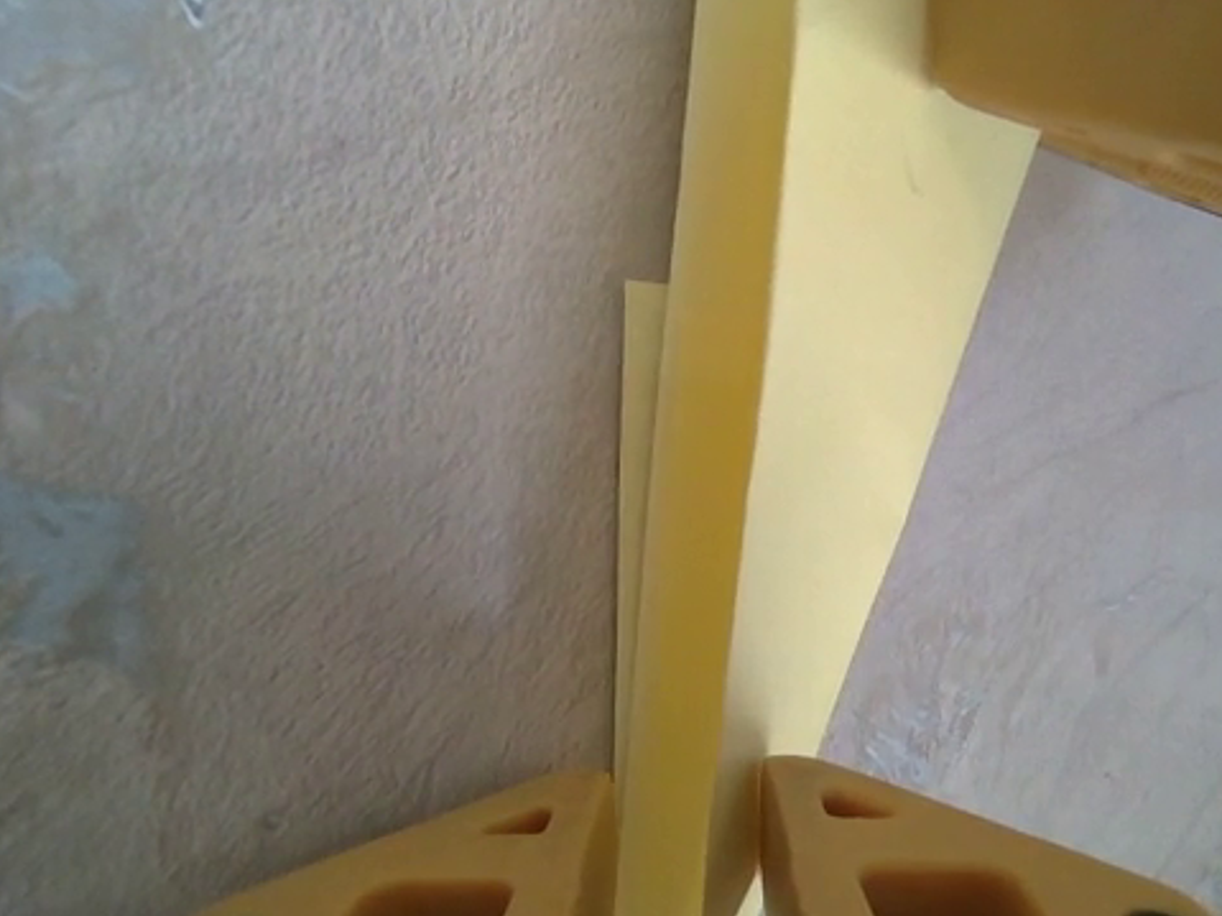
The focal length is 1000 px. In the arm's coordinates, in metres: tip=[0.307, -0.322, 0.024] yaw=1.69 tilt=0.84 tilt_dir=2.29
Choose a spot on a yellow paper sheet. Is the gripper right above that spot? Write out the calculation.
Yellow paper sheet: pixel (848, 197)
Spot straight below the gripper: (679, 803)
Gap right in the picture ≈ 0.017 m
Gap up in the picture ≈ 0.058 m
Picture right, in the arm's axes = (cos(yaw), sin(yaw)) = (cos(1.69), sin(1.69)) = (-0.119, 0.993)
Picture up, in the arm's axes = (-sin(yaw), cos(yaw)) = (-0.993, -0.119)
Move = gap right · picture right + gap up · picture up = 0.017 · (-0.119, 0.993) + 0.058 · (-0.993, -0.119) = (-0.060, 0.010) m
Target = tip + move = (0.307, -0.322) + (-0.060, 0.010) = (0.247, -0.312) m
Length of the move = √((-0.060)² + 0.010²) = 0.061 m
Lined up (within 0.02 m)? 0.061 ≥ 0.02, so no
